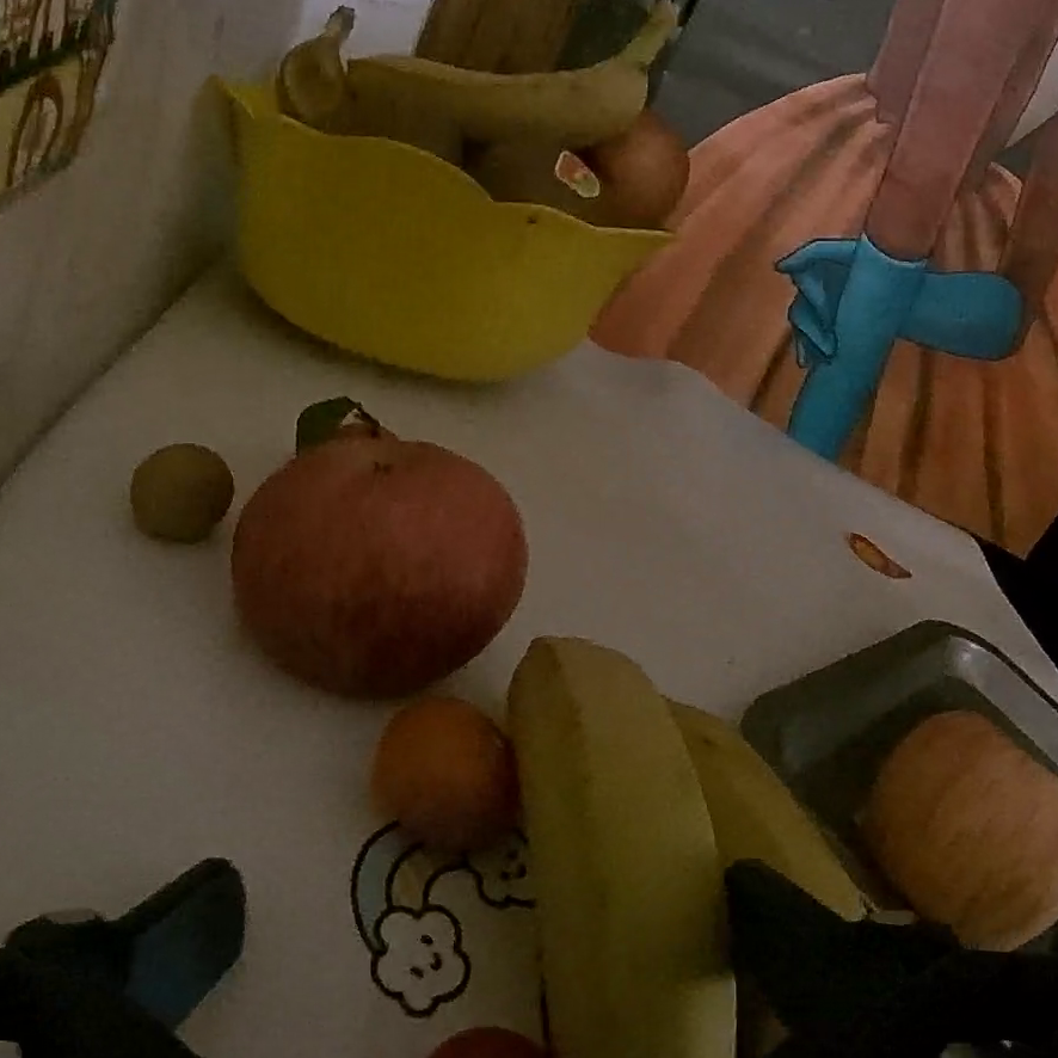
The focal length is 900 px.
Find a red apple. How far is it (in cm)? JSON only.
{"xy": [377, 565], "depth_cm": 19.1}
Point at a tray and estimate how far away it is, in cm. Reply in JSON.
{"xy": [829, 727], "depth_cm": 27.5}
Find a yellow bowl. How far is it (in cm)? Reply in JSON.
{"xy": [377, 247], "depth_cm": 30.4}
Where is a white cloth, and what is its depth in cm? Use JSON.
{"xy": [66, 727], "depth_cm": 17.7}
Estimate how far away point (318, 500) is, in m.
0.194
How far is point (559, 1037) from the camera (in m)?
0.139
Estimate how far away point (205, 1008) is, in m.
0.144
